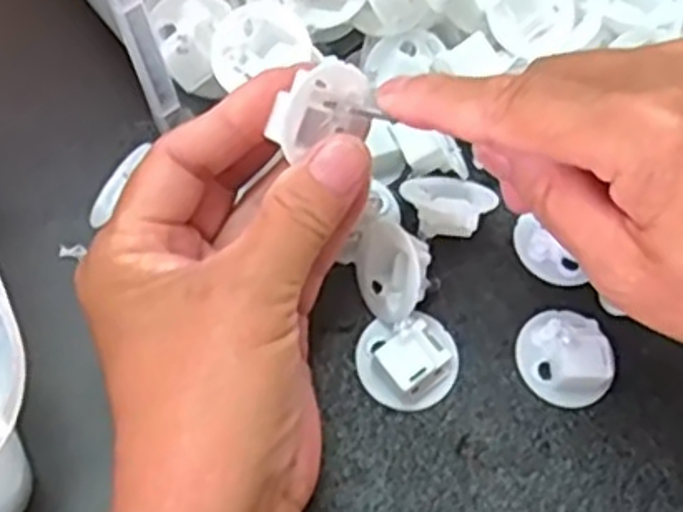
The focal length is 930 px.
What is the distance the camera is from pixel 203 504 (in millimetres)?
226

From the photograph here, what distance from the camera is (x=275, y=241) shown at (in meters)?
0.25

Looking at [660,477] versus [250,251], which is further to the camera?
[660,477]

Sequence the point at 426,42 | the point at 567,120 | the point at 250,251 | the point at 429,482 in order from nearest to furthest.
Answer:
the point at 567,120 < the point at 250,251 < the point at 429,482 < the point at 426,42

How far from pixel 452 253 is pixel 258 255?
0.10 m

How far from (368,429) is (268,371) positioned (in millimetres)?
70

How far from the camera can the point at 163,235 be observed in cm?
26.4

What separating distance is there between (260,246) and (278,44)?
0.300 feet

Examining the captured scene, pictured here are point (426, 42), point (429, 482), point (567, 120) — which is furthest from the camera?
point (426, 42)

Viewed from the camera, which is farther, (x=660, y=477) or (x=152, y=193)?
(x=660, y=477)

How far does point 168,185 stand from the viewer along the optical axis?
26.6 cm

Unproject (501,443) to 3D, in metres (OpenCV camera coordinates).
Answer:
(0.051, 0.060, 0.297)

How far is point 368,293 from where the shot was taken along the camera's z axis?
1.029ft

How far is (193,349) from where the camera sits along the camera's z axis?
23.7 cm

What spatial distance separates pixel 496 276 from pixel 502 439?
57mm

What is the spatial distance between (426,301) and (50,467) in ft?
0.44

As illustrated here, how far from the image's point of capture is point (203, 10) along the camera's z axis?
31.0 centimetres

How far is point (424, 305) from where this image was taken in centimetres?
31.2

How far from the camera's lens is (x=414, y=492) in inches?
11.37

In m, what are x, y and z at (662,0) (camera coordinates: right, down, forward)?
(0.118, -0.094, 0.340)

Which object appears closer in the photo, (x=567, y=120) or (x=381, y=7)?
(x=567, y=120)

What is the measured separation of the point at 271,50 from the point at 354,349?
0.10 metres

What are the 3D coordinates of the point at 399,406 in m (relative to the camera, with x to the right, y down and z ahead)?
(0.019, 0.049, 0.299)
